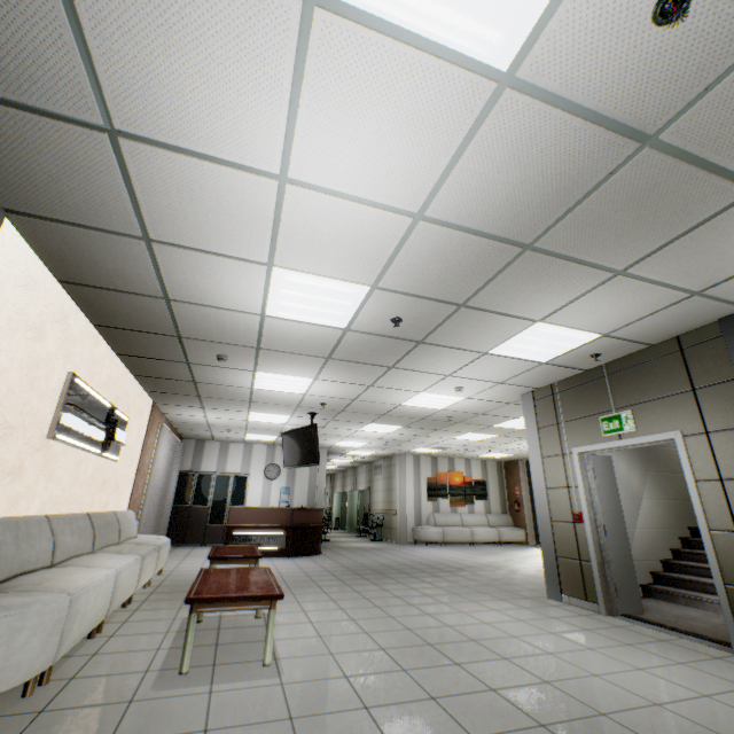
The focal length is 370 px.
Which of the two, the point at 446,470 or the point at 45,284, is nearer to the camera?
the point at 45,284

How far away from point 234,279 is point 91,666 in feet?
11.3

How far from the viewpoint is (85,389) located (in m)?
4.52

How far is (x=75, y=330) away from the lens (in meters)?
4.18

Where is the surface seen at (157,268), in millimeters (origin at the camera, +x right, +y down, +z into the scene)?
(-1969, -923, 3453)

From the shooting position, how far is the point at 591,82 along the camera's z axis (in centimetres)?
186

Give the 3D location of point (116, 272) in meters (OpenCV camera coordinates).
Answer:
(-2.39, -0.90, 3.50)

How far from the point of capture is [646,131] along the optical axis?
82.3 inches

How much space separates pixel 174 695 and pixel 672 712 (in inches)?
134

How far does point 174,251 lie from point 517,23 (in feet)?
9.38

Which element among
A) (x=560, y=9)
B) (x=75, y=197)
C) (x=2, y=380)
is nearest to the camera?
(x=560, y=9)

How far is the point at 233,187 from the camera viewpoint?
2.53 m

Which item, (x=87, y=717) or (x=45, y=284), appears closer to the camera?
(x=87, y=717)

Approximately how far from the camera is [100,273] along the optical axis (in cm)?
352

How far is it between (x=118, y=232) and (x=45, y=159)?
678 millimetres

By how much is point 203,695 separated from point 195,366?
14.2 feet

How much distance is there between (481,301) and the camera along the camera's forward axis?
383 centimetres

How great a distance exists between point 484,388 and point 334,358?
9.44ft

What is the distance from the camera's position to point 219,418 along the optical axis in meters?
9.39

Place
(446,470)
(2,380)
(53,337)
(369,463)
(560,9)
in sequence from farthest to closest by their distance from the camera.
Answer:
(369,463) > (446,470) > (53,337) > (2,380) > (560,9)

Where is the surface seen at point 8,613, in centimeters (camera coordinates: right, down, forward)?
(-226, 155, 232)

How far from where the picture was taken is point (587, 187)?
8.07 feet
